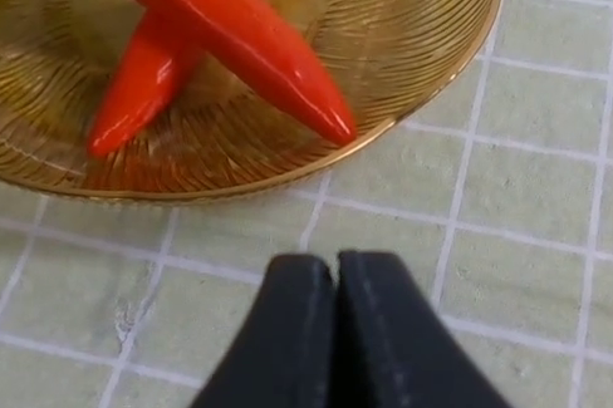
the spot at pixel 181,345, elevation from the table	0 in
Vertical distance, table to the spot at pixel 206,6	2 in
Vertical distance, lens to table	14 in
